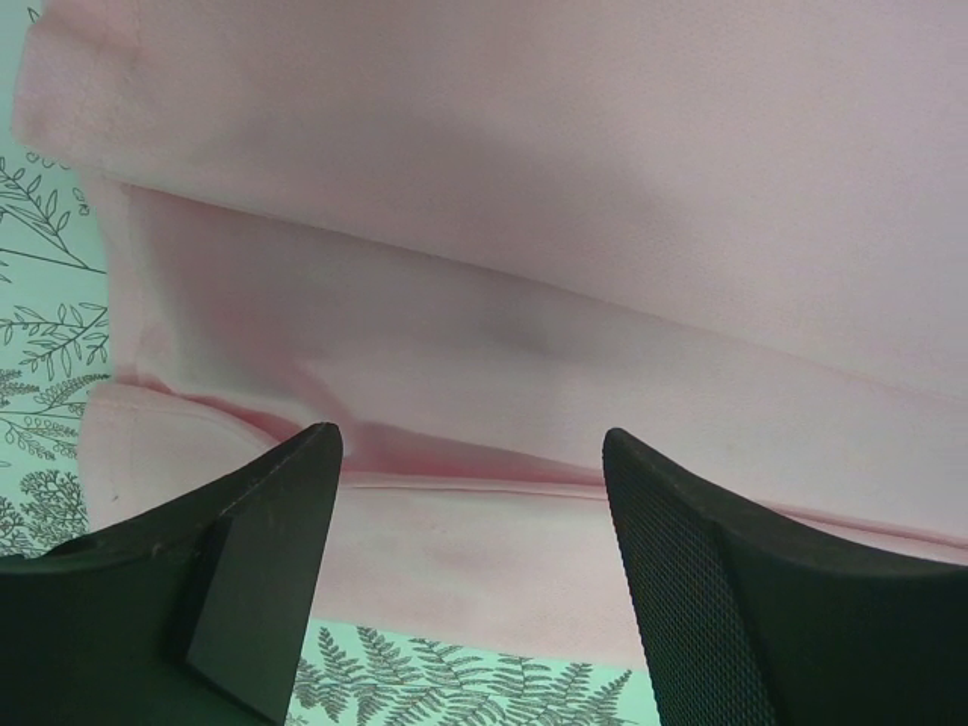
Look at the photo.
Q: If the gripper moves 9.4 centimetres in the direction it points, is it still short of the pink cloth at column 478, row 235, or not?
A: Nope
Q: What's the lateral misalignment of the pink cloth at column 478, row 235 relative to the jaws? Use centimeters. Answer in a sentence.
A: Centering the tool tip on the pink cloth at column 478, row 235 calls for a sideways translation of 0.3 centimetres to the right.
